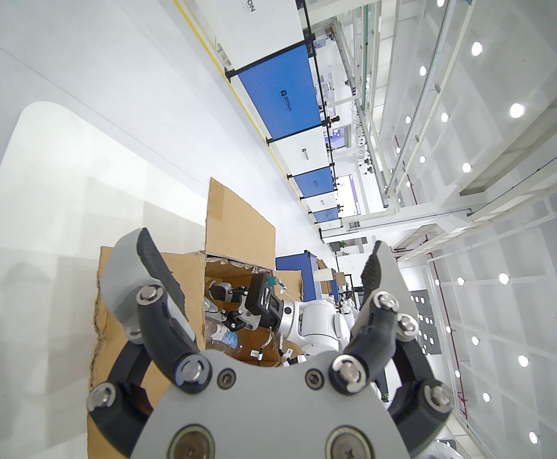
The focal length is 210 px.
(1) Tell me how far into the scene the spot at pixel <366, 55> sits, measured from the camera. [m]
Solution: It's roughly 5.49 m from the lens.
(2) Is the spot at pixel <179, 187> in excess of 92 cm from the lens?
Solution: no
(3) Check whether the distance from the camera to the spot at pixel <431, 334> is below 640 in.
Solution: yes
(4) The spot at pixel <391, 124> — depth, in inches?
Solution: Approximately 262 in.
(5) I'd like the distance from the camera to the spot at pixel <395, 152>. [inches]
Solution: Maybe 263 in.
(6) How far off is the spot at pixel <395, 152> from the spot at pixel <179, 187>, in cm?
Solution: Around 796 cm.
